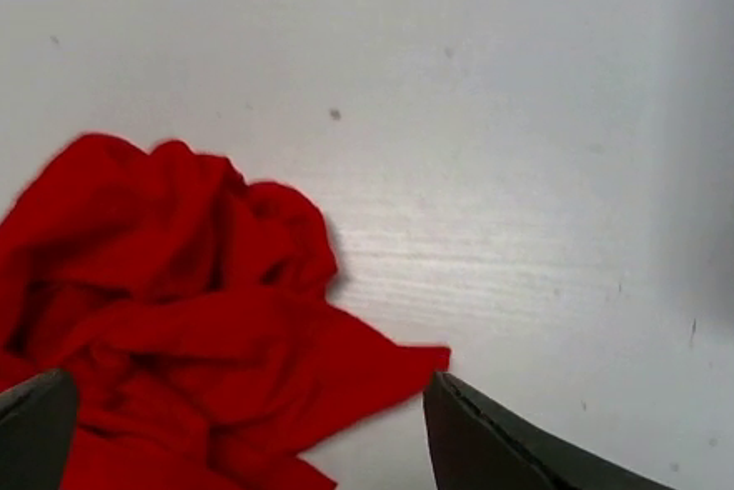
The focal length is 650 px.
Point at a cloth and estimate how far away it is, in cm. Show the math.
Position in the image: (163, 279)
Edges: (17, 202), (307, 447)
Apparent size = sqrt((307 - 17)**2 + (447 - 202)**2) = 380 px
Real size ~ 19.6 cm
Depth = focal length * real size / apparent size = 650 * 19.6 / 380 = 33.5 cm
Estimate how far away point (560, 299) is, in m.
0.351
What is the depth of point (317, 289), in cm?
35.9
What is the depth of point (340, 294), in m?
0.383
